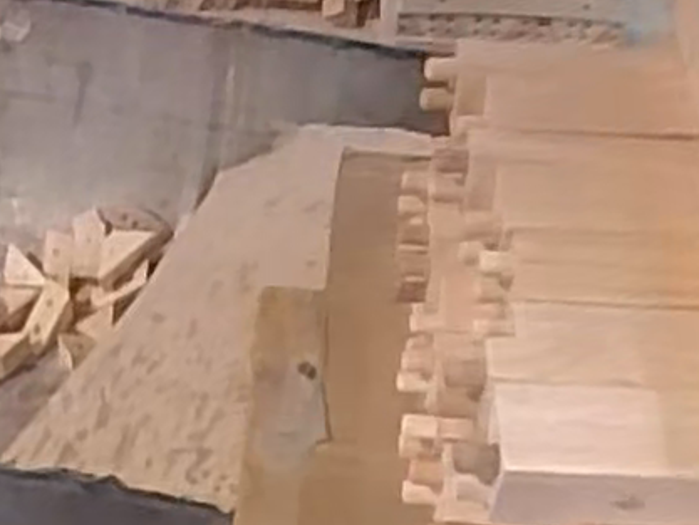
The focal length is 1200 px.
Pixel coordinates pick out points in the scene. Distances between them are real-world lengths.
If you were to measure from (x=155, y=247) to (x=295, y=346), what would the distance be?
31.08 inches

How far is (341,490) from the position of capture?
0.554 meters

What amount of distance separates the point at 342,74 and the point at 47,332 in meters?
0.444

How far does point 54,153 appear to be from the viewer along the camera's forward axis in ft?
4.616

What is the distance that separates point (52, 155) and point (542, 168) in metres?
1.012

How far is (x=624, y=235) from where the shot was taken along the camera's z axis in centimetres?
47.6

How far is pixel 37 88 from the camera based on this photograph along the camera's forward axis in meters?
1.389

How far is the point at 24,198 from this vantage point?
141.4cm

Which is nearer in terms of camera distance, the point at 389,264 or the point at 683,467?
the point at 683,467

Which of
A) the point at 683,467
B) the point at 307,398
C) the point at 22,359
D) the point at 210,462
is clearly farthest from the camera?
the point at 22,359

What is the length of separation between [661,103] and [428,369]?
0.149 meters

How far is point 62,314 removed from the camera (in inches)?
53.07

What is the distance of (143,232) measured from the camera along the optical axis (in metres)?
1.380

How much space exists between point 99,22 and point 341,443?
0.908m

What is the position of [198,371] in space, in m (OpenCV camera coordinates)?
(-0.140, 0.101, 1.115)

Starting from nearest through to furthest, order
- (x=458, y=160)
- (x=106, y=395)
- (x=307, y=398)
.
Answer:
(x=458, y=160), (x=307, y=398), (x=106, y=395)

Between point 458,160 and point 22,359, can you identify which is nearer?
point 458,160

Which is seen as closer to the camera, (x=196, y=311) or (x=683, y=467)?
(x=683, y=467)

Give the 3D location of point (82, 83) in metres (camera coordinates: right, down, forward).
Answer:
(-0.315, -0.212, 1.390)

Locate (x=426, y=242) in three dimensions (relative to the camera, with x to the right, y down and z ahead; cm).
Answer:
(3.6, -1.0, 57.6)

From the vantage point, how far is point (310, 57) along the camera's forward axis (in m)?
1.355

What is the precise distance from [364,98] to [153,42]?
0.250m

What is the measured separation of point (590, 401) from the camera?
428mm
